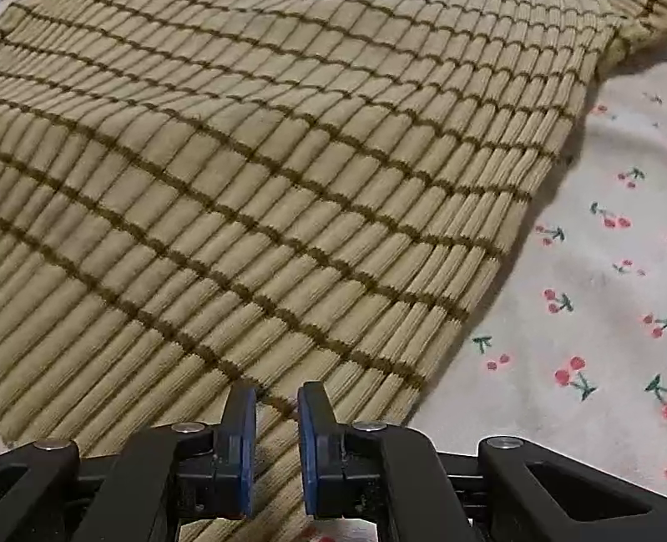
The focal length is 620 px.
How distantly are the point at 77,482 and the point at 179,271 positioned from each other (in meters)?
0.14

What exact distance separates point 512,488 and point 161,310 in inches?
6.03

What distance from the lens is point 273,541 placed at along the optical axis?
0.15 m

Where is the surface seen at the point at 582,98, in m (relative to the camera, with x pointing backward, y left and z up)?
(-0.255, -0.112, 0.075)

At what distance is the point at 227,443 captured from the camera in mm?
99

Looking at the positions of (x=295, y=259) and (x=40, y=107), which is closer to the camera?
(x=295, y=259)

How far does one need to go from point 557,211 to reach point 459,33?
0.12 meters

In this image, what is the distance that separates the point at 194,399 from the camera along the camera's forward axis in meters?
0.19

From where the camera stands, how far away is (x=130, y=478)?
0.08 m

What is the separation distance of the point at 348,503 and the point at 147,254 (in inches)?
6.01

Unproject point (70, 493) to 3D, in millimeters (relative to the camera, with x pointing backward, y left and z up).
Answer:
(-80, 37, -33)

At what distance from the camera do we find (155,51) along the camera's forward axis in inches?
12.31

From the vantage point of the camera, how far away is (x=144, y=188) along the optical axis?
0.24 meters

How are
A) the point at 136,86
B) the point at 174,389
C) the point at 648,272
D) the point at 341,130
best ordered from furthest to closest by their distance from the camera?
1. the point at 136,86
2. the point at 341,130
3. the point at 648,272
4. the point at 174,389

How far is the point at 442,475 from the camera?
0.270ft

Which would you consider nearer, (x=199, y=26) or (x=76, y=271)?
(x=76, y=271)

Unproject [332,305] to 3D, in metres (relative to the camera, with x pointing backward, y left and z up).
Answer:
(-0.203, 0.000, -0.011)

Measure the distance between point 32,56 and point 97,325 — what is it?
0.21m

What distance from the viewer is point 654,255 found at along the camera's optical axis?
0.720 ft

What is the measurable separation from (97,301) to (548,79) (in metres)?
0.22

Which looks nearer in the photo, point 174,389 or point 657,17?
point 174,389

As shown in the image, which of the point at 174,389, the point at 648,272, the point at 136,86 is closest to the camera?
the point at 174,389

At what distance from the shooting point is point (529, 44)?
0.29m
